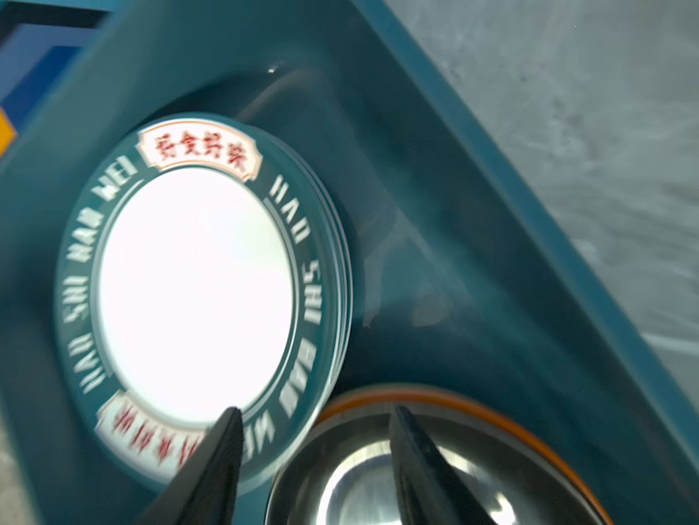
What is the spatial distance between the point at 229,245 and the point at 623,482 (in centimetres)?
19.7

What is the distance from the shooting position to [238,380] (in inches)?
5.82

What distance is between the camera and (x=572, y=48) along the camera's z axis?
15.0 centimetres

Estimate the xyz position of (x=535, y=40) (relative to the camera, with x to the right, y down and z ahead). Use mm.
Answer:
(90, -101, 153)

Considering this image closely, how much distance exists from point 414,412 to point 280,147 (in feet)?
0.413

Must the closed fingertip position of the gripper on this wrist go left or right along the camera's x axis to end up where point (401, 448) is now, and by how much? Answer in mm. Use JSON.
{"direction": "right", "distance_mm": 25}

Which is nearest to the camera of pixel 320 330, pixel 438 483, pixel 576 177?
pixel 438 483

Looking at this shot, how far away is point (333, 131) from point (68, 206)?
0.576 feet

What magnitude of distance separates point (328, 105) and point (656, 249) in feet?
0.551

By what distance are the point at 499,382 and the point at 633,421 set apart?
0.196 ft

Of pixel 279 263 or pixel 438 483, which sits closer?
pixel 438 483

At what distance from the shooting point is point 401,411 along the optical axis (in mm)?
94

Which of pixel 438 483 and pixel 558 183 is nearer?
pixel 438 483

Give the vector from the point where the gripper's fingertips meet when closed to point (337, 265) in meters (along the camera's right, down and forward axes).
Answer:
(0.005, -0.048, 0.033)

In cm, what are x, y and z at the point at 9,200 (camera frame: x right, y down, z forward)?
(-19.4, -3.3, 14.5)

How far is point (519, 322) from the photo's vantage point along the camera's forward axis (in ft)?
0.467

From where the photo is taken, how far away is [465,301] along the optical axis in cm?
15.6

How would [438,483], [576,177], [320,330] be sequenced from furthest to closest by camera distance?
1. [576,177]
2. [320,330]
3. [438,483]

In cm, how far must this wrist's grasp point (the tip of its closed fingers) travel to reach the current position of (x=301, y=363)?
4.2

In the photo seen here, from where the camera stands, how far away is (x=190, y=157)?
152mm

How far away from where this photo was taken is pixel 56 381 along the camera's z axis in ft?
0.519

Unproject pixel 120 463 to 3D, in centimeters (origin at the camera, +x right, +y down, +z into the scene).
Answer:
(-12.8, 10.5, 15.3)

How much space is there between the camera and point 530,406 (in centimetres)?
15.3

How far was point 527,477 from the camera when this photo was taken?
12.3 centimetres

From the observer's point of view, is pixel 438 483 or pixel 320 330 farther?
pixel 320 330

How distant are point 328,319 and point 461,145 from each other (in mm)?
79

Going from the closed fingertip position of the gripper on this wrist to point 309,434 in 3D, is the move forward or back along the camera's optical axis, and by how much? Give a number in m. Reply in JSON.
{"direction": "forward", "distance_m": 0.044}
